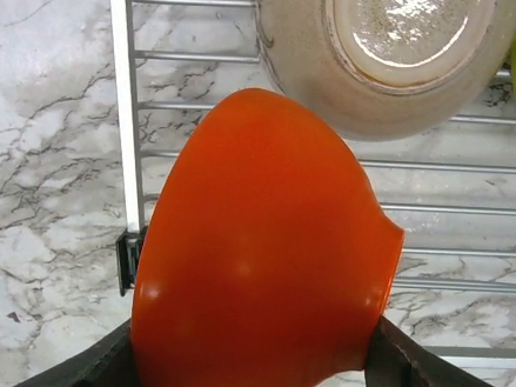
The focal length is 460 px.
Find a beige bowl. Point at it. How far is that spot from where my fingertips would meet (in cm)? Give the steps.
Where the fingertips would meet: at (263, 323), depth ≈ 14.9 cm
Beige bowl: at (384, 54), depth ≈ 16.0 cm
Ahead = object depth - fingertip depth = 16.0 - 14.9 = 1.1 cm
Right of the fingertips ≈ 4.2 cm
Down from the fingertips ≈ -9.2 cm
Straight-line distance = √(ahead² + right² + down²) = √(1.1² + 4.2² + (-9.2)²) = 10.2 cm
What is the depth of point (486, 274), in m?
0.32
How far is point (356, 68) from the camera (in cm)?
16.2
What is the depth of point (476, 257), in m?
0.31
